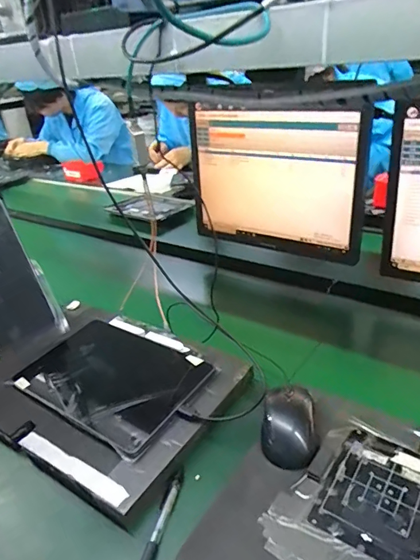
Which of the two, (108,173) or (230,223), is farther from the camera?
(108,173)

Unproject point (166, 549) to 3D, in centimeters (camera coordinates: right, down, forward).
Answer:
(-4.3, 26.6, 43.1)

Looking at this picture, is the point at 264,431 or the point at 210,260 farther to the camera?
the point at 210,260

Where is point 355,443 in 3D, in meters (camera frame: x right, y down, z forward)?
(0.160, 0.180, 0.481)

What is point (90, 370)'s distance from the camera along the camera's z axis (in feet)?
2.053

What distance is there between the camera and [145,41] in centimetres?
48.8

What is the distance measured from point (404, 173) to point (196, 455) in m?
0.512

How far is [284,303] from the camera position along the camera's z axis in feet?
3.169

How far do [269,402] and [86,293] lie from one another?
0.787 meters

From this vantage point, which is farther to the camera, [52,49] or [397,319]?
[397,319]

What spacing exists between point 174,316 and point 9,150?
5.268ft

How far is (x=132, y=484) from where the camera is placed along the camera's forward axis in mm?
470

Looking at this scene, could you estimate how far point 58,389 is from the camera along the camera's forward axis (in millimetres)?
588

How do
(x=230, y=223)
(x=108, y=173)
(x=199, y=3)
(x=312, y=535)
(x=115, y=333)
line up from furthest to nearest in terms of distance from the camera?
(x=108, y=173)
(x=230, y=223)
(x=115, y=333)
(x=199, y=3)
(x=312, y=535)

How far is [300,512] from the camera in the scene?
423mm

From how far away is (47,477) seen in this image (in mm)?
511

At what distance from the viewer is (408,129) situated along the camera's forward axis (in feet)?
2.098

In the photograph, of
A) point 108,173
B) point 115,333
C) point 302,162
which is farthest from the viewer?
point 108,173

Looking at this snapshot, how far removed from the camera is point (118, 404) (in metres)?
0.554

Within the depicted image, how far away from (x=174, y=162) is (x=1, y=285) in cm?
136.3

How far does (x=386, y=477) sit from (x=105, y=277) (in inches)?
34.70

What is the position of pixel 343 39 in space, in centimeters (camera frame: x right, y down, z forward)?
(11.5, -20.8, 37.7)

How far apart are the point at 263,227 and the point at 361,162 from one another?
23.5 centimetres
